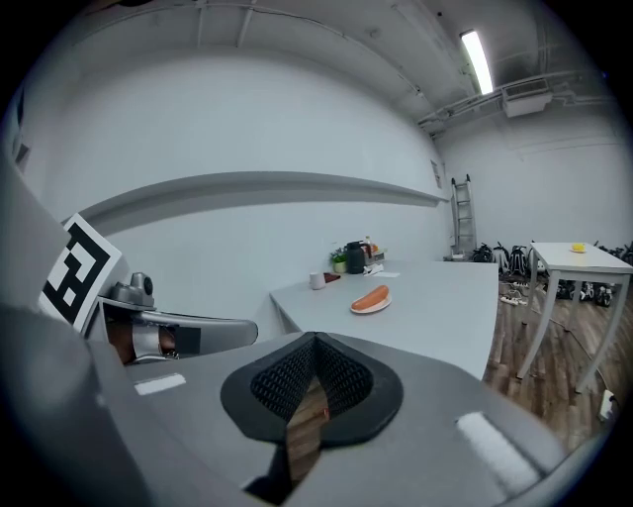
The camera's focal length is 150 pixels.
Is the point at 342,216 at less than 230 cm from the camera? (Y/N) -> Y
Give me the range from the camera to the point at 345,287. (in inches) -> 30.5 in.
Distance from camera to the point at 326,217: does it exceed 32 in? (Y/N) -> Y
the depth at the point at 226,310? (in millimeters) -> Close to 813 mm.
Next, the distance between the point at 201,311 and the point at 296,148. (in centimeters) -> roughly 120.7 cm
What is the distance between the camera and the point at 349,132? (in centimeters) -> Roughly 110.8 cm.
